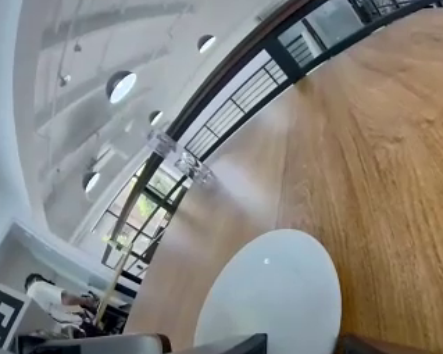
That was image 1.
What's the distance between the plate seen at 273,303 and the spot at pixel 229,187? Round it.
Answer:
Roughly 12 inches in a straight line.
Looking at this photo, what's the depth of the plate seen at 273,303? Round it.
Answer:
The camera is 4 inches from the plate seen at 273,303.
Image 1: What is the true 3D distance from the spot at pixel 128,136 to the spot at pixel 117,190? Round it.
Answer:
Best guess: 65 inches.
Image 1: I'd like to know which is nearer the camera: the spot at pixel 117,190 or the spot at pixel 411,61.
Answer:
The spot at pixel 411,61 is the nearer one.
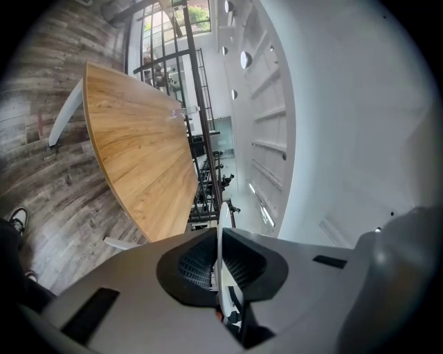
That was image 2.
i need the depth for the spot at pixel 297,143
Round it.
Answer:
It's about 47 inches away.
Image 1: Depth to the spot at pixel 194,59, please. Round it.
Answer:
It's about 221 inches away.
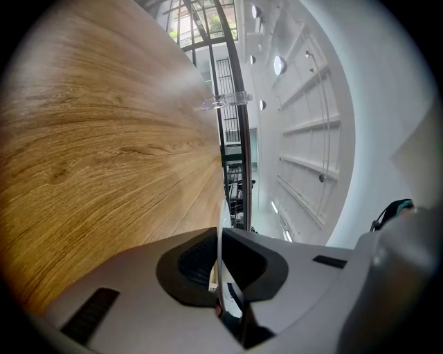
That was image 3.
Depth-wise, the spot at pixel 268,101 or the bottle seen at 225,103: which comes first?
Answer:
the bottle seen at 225,103
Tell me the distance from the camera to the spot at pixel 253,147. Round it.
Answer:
228 inches or so.
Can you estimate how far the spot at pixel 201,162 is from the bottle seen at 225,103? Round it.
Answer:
I'd say 12 inches.
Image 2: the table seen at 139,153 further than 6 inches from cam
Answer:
yes
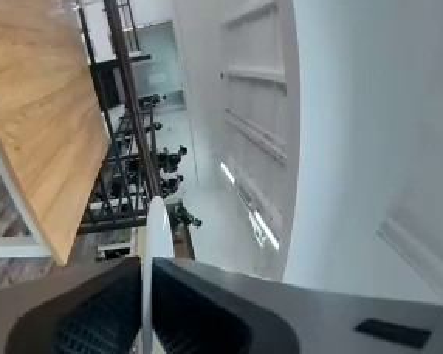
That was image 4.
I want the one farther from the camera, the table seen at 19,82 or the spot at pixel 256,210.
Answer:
The spot at pixel 256,210, by depth.
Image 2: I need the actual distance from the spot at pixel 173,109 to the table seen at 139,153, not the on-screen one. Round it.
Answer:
Around 25 inches.
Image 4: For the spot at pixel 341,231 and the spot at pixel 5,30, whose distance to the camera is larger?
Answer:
The spot at pixel 341,231 is deeper.
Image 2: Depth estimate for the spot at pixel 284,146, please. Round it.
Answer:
Looks like 134 inches.
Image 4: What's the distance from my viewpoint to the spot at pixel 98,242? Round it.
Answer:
About 109 inches from the camera.
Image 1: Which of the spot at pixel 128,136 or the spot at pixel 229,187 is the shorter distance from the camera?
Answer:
the spot at pixel 229,187
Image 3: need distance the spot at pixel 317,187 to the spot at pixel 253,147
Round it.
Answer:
Around 154 inches, point to point.
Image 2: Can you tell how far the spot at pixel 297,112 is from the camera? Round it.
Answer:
The depth is 40 inches.
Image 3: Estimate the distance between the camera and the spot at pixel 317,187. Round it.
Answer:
Estimated at 107 inches.
